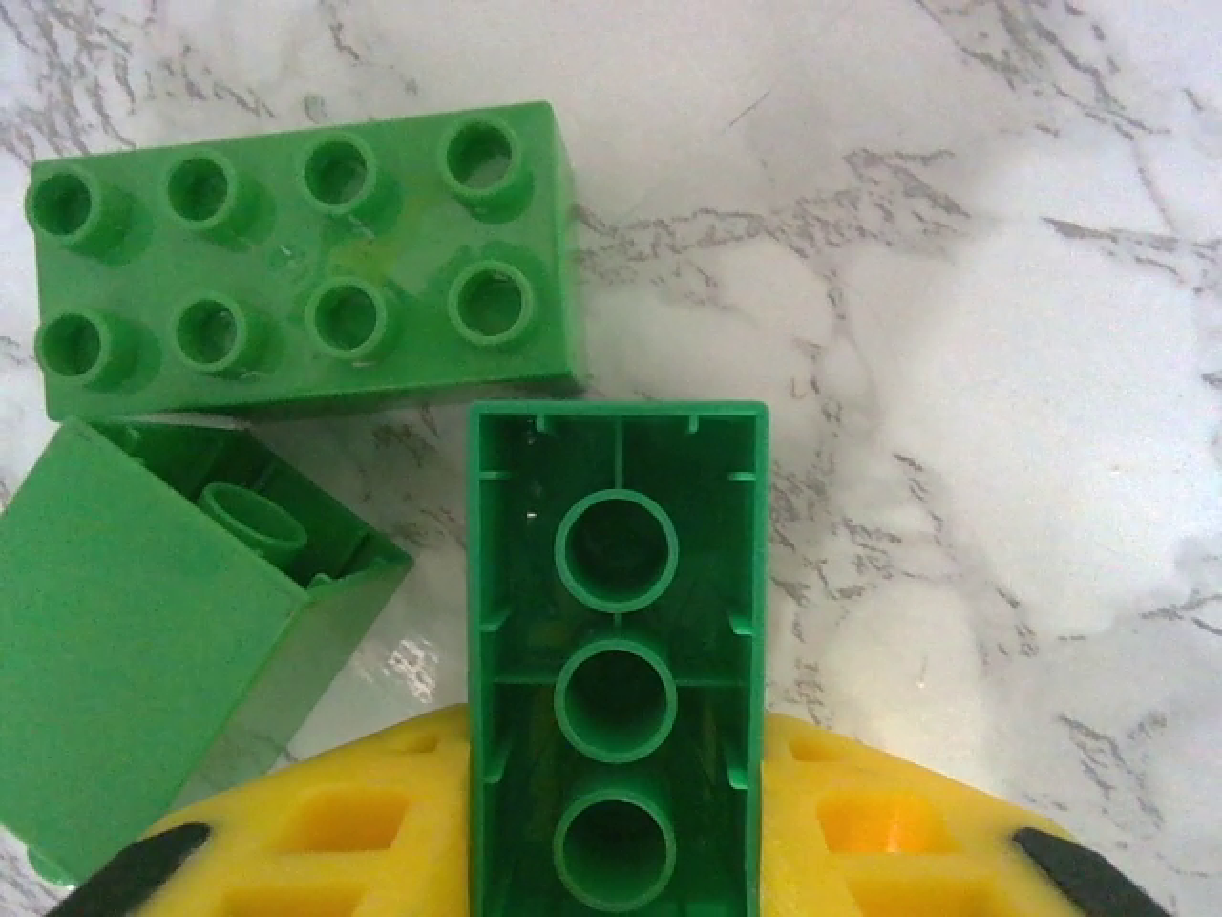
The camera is 4.0 inches above the work surface.
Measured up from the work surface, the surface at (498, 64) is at 0.0 inches.
